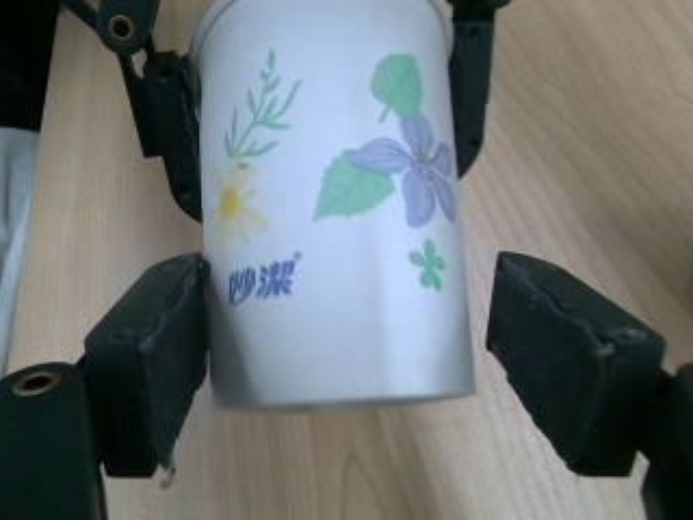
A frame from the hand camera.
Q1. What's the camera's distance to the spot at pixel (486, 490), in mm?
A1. Around 148 mm.

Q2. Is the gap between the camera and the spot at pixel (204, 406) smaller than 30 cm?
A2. Yes

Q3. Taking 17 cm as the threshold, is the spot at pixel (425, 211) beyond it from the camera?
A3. No

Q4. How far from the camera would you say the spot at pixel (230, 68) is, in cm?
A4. 8.0 cm, roughly.

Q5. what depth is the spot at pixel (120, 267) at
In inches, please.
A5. Its depth is about 7.7 in.

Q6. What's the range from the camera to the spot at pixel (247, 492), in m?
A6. Around 0.152 m.

